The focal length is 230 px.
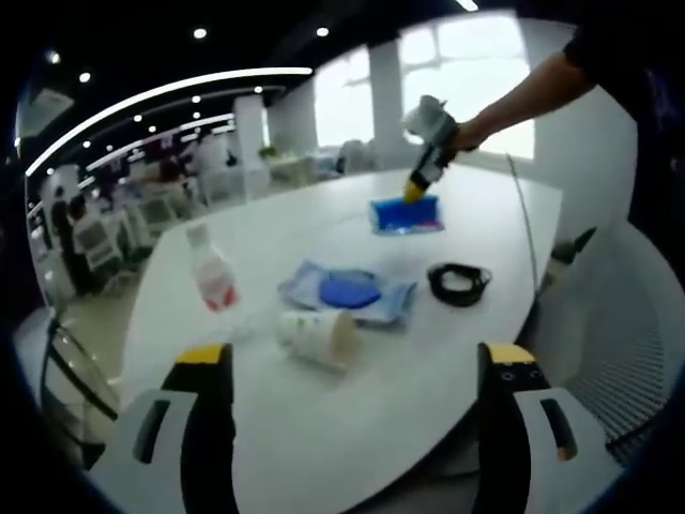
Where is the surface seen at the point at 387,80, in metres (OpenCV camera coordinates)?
(0.529, -2.501, 2.615)

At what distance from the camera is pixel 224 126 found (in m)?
4.644

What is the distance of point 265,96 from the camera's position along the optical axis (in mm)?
4855

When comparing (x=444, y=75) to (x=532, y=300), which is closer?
(x=532, y=300)

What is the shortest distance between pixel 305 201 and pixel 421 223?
0.644 meters

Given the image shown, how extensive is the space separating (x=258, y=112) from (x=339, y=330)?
605.9cm

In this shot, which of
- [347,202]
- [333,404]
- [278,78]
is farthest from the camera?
[278,78]

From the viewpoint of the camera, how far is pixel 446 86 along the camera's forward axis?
2.044m

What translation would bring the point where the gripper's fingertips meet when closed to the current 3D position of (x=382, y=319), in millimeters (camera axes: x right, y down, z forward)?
(45, 43, 176)

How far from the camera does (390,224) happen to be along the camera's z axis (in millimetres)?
417

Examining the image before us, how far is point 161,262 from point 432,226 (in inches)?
30.52

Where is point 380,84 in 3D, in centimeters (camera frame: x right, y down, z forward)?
(43.1, -252.0, 272.7)

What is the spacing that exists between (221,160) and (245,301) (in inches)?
97.50

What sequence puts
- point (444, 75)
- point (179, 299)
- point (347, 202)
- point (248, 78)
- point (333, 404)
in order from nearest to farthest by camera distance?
1. point (333, 404)
2. point (179, 299)
3. point (347, 202)
4. point (444, 75)
5. point (248, 78)

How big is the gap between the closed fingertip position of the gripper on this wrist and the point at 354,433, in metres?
0.139

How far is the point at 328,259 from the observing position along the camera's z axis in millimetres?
492

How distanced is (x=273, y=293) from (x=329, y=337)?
0.204 meters

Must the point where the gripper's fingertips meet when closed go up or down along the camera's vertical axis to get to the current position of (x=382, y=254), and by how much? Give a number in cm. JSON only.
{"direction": "up", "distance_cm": 4.5}

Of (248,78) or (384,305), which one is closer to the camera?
(384,305)

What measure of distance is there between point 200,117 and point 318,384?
21.857 feet

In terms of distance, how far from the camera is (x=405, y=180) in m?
1.253

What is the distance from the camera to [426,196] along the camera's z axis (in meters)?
0.408

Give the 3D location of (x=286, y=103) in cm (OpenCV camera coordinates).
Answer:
(-168.8, -381.7, 478.2)

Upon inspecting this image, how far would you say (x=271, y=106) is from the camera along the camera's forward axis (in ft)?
17.139

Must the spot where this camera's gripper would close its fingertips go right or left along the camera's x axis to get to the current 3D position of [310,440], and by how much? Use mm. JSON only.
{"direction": "left", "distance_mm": 38}

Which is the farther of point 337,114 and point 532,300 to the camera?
point 337,114

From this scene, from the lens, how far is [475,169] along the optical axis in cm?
173.4
